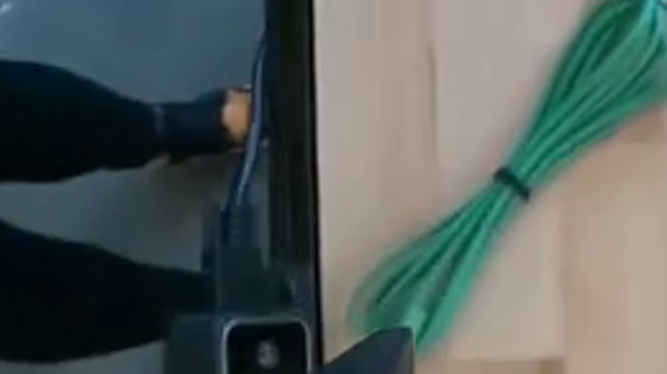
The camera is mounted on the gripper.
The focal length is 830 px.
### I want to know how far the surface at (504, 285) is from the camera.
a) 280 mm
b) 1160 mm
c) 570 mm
a) 280 mm

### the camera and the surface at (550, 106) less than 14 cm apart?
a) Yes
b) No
b) No

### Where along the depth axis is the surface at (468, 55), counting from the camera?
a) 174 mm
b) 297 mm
b) 297 mm

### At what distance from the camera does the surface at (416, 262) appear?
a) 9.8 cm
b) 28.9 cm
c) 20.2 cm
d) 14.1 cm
b) 28.9 cm

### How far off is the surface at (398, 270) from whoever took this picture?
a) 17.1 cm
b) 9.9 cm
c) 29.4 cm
c) 29.4 cm

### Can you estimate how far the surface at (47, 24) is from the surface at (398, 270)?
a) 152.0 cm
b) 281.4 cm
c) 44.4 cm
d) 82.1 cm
a) 152.0 cm

